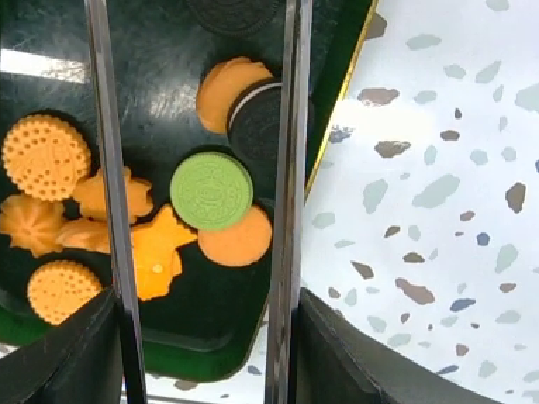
<question>With the gripper at the image centre, which of its sides is more likely to bump the green tray at <24, 7>, right or left?
A) left B) right</question>
<answer>A</answer>
<question>Facing the lens head-on, would the green tray at <24, 7> be off to your right or left?
A) left B) right</question>
<answer>B</answer>
